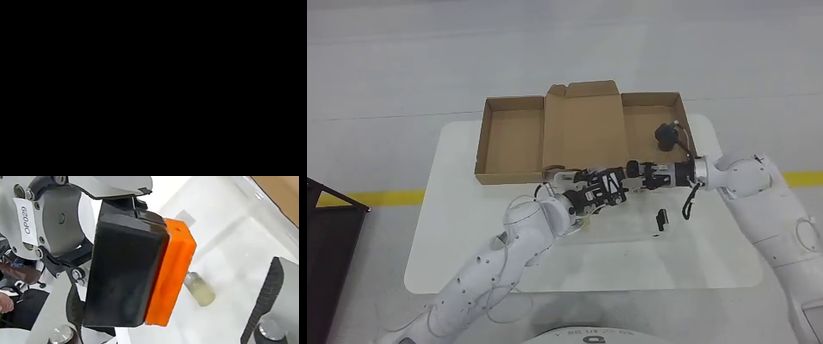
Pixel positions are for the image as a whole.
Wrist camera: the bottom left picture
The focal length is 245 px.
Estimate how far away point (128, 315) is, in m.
0.134
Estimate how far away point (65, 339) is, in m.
0.085
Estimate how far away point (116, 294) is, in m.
0.126
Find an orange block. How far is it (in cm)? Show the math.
Pixel: (171, 269)
Opposite edges: (162, 326), (183, 221)
Size in the image = sqrt((183 - 162)**2 + (326 - 221)**2) = 107 px
True size ~ 6.0 cm
Distance from the camera = focal length * true size / size in the image = 245 * 6.0 / 107 = 13.7 cm
